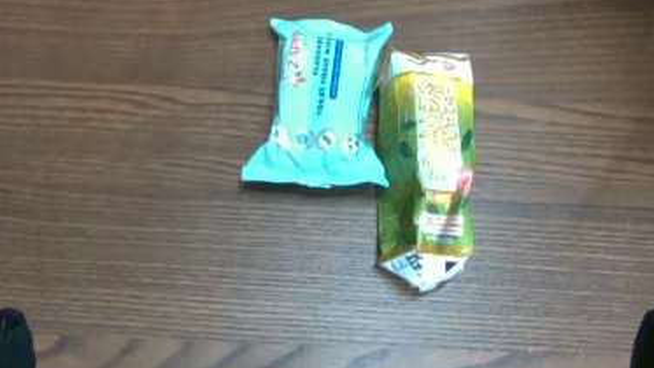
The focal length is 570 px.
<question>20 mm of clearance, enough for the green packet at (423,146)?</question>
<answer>no</answer>
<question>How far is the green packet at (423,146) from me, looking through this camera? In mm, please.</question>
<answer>320 mm</answer>
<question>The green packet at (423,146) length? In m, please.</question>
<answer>0.140 m</answer>
